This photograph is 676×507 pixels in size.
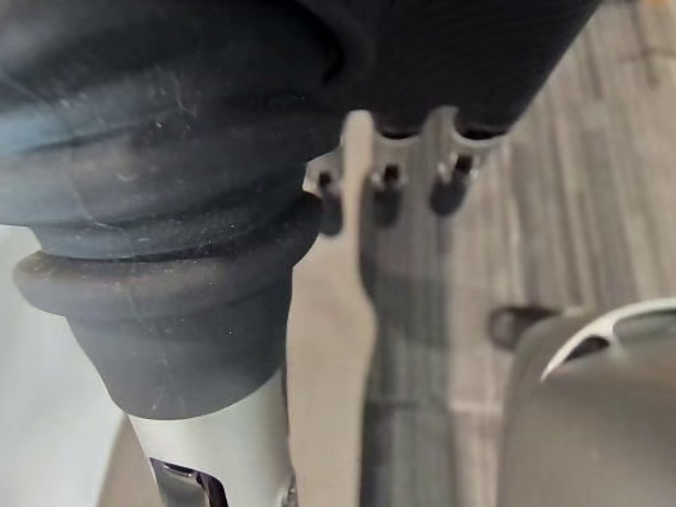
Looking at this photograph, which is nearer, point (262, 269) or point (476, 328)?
point (262, 269)

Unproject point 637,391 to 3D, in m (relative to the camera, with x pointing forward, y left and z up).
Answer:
(0.104, -0.083, -0.038)

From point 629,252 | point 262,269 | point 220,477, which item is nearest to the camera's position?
point 262,269

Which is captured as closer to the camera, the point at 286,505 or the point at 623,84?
the point at 286,505

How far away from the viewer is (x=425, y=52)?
73 mm

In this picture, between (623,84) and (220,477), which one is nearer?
(220,477)

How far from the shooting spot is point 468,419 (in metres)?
0.50

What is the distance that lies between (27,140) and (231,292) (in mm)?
33

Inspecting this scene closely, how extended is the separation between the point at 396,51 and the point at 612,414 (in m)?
0.11

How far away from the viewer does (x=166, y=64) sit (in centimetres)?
4.6

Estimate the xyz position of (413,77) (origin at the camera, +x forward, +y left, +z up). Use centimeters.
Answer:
(8.0, -1.6, 3.7)

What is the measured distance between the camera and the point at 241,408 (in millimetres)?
80

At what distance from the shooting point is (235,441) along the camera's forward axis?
8.5cm

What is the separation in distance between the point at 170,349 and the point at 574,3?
92 millimetres

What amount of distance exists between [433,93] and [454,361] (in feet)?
1.65

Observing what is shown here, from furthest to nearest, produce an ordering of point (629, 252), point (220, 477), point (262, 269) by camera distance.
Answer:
point (629, 252) > point (220, 477) > point (262, 269)

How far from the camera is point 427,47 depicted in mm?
72

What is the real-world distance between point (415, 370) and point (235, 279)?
0.53 m

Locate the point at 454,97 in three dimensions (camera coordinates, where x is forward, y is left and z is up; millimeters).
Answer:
(91, -28, 37)

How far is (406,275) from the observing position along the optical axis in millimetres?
593

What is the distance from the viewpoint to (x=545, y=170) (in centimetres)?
57.3

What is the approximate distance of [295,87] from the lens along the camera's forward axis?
0.06 m

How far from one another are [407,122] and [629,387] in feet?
0.32
